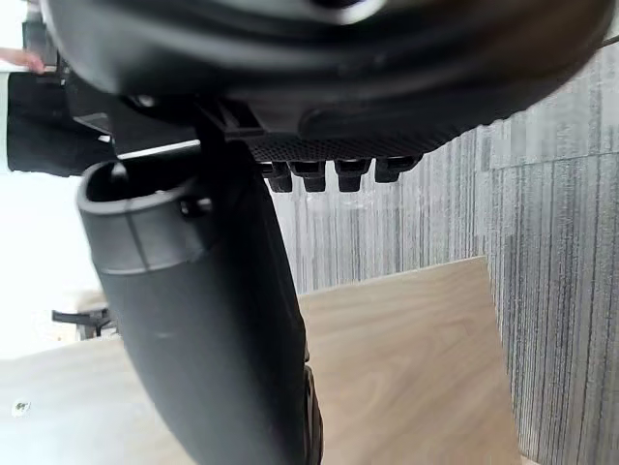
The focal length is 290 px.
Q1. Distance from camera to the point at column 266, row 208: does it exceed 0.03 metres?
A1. Yes.

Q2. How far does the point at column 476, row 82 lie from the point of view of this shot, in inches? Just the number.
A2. 2.0

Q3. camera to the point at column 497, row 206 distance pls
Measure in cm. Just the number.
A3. 63.0

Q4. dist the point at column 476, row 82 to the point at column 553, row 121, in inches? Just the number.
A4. 26.4

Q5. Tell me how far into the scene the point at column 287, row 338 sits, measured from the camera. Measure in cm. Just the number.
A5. 6.6

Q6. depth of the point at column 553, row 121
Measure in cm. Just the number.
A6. 54.3

